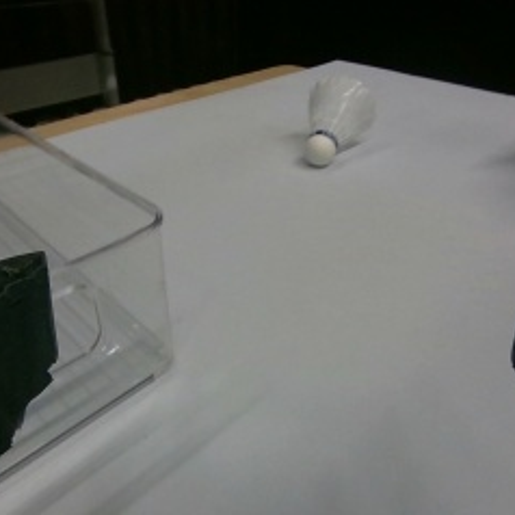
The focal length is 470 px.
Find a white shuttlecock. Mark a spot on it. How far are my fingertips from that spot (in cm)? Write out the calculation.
Where the fingertips would meet: at (280, 286), depth ≈ 11.4 cm
White shuttlecock: at (342, 107), depth ≈ 39.9 cm
Ahead = object depth − fingertip depth = 39.9 − 11.4 = 28.5 cm
Right of the fingertips ≈ 7.8 cm
Down from the fingertips ≈ -13.4 cm
Straight-line distance = √(ahead² + right² + down²) = √(28.5² + 7.8² + (-13.4)²) = 32.4 cm
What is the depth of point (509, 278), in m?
0.27
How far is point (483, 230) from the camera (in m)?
0.32
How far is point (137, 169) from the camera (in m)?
0.39
